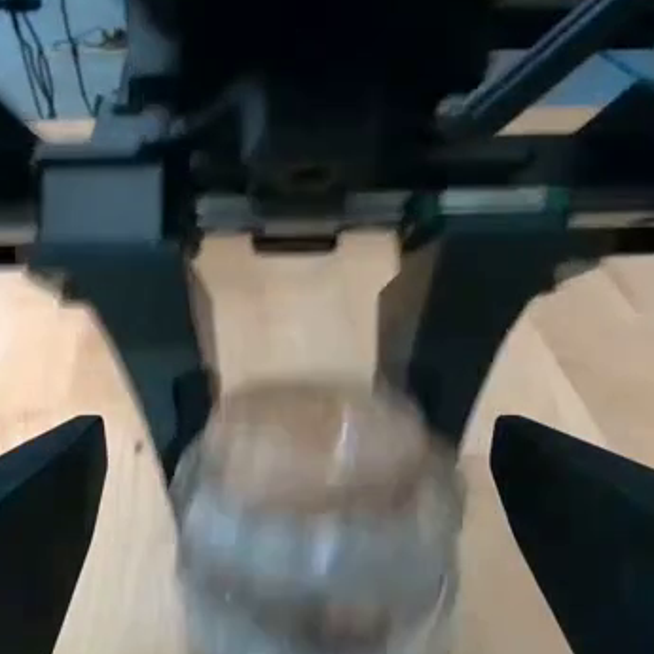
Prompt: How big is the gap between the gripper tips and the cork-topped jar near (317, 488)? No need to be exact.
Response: 3 cm

